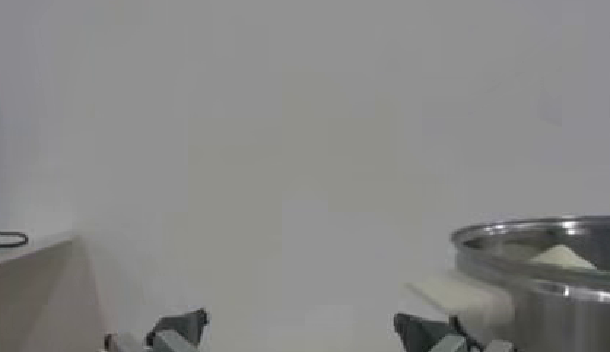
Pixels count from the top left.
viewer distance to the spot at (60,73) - 68.4 cm
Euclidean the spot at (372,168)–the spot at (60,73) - 46.7 cm
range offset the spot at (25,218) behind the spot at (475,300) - 37.7 cm
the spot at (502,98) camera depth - 66.2 cm
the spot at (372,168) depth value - 67.0 cm
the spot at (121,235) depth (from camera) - 68.8 cm
